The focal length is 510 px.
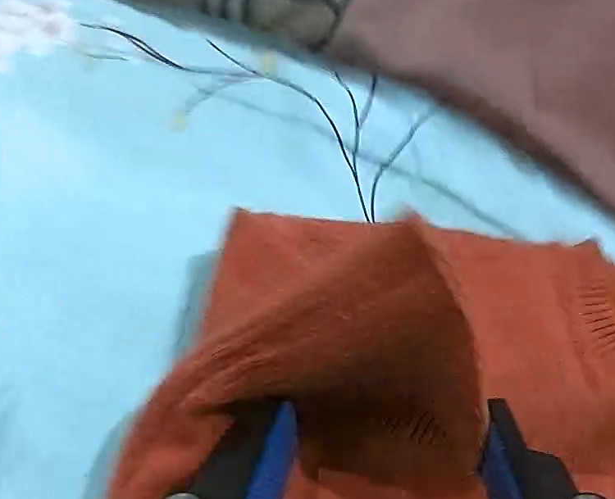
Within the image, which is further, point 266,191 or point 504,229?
point 504,229

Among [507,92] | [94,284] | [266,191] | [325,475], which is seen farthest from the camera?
[507,92]

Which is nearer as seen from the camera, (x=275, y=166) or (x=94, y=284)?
(x=94, y=284)

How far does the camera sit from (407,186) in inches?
7.78

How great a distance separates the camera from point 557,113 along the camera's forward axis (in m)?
0.20

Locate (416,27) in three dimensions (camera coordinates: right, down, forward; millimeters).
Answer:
(43, -93, 193)

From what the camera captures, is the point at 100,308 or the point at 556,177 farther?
the point at 556,177

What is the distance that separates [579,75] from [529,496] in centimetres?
17.9

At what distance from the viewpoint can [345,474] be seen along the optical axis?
0.413ft

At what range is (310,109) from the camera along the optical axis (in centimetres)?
20.2

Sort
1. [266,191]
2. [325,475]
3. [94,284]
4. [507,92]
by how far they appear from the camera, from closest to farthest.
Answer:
[325,475] < [94,284] < [266,191] < [507,92]

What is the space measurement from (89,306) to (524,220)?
17.6 centimetres

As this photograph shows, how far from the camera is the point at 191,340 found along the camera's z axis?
14.8cm

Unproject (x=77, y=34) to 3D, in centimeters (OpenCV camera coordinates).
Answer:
(-10.3, -9.3, 19.1)

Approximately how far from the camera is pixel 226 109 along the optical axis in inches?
7.58

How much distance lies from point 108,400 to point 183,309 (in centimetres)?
3.6

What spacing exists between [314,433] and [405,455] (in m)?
0.03

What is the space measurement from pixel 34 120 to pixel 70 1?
0.08m

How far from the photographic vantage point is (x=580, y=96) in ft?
0.62

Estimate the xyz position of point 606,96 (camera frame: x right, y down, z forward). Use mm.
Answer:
(127, -70, 186)

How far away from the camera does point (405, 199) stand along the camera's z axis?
0.641ft

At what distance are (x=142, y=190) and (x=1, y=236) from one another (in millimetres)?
51

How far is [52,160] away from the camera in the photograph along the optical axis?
16.0 centimetres
